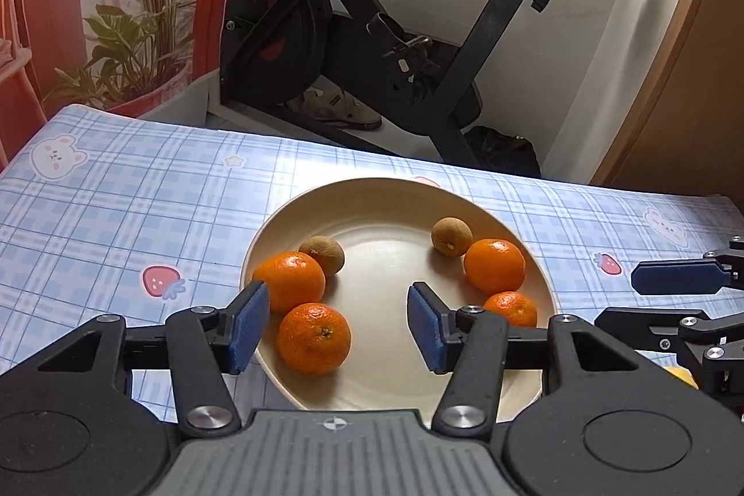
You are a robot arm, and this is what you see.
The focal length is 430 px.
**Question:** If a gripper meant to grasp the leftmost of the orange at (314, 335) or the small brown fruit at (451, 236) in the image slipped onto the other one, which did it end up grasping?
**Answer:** the small brown fruit

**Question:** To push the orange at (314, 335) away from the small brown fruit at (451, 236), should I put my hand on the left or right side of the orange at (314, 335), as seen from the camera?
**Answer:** right

